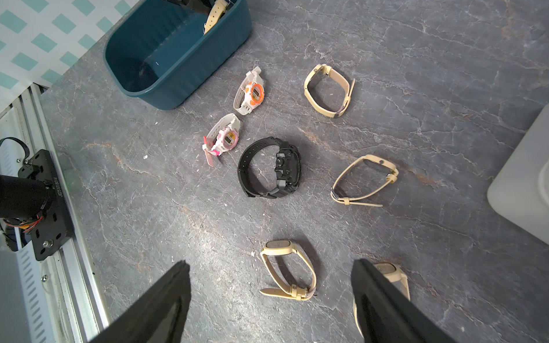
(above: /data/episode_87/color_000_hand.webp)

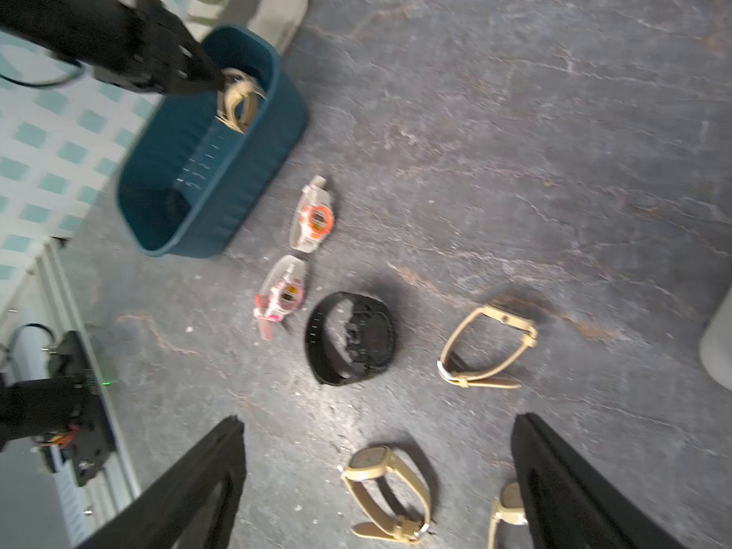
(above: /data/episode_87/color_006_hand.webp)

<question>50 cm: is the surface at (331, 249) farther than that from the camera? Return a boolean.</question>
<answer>false</answer>
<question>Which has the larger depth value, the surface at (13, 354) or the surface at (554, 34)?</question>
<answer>the surface at (13, 354)</answer>
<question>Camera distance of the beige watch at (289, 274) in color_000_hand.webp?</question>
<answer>about 24.0 cm</answer>
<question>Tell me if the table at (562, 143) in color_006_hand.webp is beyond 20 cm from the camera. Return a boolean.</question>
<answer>true</answer>
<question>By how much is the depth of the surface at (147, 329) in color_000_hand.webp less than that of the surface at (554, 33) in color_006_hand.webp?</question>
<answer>19.0 cm</answer>
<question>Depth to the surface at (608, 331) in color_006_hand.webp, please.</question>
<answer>about 20.5 cm</answer>
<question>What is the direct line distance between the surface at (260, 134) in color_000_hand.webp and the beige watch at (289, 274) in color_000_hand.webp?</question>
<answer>about 17.9 cm</answer>
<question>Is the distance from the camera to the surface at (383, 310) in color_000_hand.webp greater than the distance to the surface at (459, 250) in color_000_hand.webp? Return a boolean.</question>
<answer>false</answer>
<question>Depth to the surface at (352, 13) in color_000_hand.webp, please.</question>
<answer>about 30.3 cm</answer>
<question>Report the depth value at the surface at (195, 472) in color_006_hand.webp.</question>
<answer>about 7.5 cm</answer>
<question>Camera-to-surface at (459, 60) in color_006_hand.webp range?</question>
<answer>about 28.9 cm</answer>
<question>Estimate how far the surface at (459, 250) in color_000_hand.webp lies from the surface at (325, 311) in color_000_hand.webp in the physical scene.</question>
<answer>about 15.4 cm</answer>
